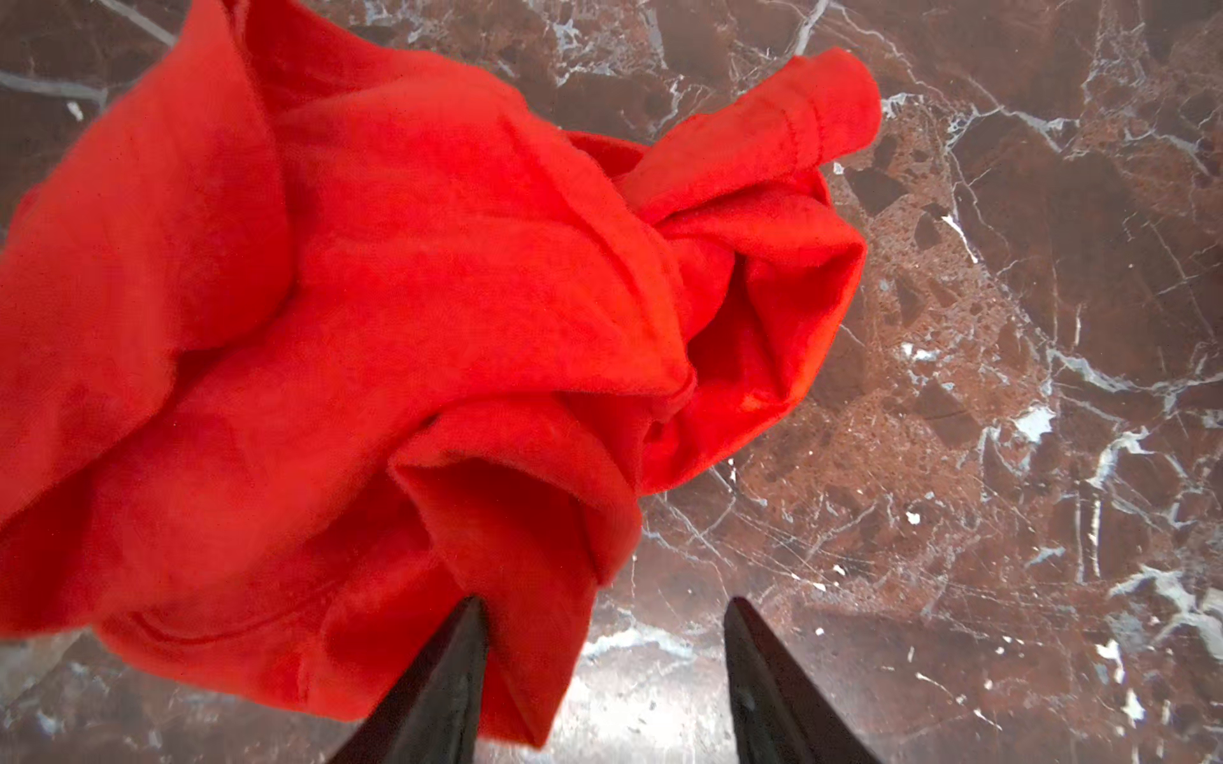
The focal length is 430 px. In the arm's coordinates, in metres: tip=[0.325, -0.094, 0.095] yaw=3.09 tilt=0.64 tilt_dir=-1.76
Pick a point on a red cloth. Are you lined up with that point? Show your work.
Red cloth: at (384, 325)
Where the gripper would land if lowered straight down: (597, 596)
Error right in the picture ~ -0.044 m
Error up in the picture ~ 0.059 m
Picture right, in the arm's axes = (cos(yaw), sin(yaw)) = (cos(3.09), sin(3.09)) = (-0.999, 0.052)
Picture up, in the arm's axes = (-sin(yaw), cos(yaw)) = (-0.052, -0.999)
Move = error right * picture right + error up * picture up = -0.044 * (-0.999, 0.052) + 0.059 * (-0.052, -0.999) = (0.041, -0.061) m
New position = tip + move = (0.325, -0.094) + (0.041, -0.061) = (0.366, -0.155) m
Distance to move = sqrt(0.041**2 + (-0.061)**2) = 0.073 m
Lined up (within 0.02 m)? 0.073 >= 0.02, so no
